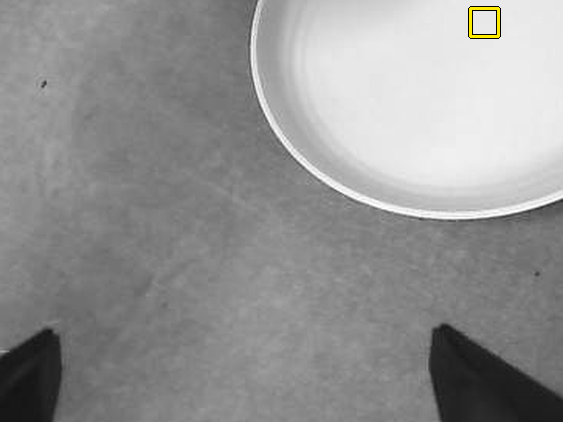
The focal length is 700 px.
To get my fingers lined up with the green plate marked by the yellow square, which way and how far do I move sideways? 0.117 meters to the right
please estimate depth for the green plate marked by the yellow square roughly 0.343 meters
